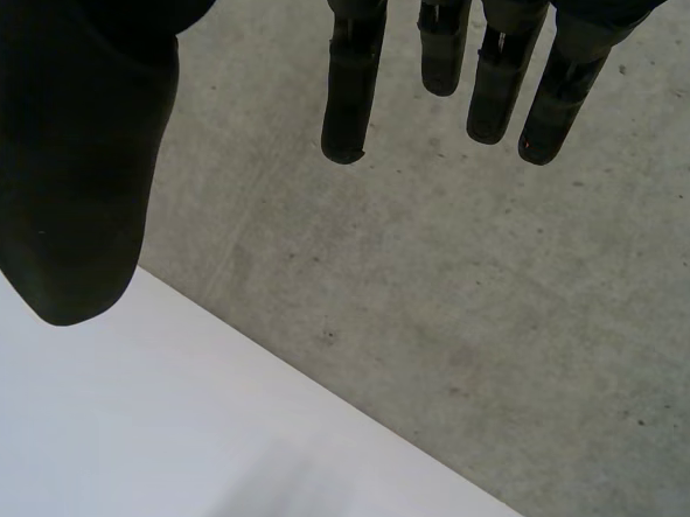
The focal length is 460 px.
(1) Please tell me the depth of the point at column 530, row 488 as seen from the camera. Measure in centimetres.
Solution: 66.3 centimeters
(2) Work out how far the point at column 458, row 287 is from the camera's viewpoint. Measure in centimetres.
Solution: 65.7 centimeters
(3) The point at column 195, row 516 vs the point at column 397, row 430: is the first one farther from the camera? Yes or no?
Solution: no
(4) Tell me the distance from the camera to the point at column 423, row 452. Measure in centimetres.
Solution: 68.9 centimeters
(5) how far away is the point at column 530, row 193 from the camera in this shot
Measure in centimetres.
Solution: 62.1 centimeters
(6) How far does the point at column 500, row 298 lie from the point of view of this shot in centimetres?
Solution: 64.4 centimeters
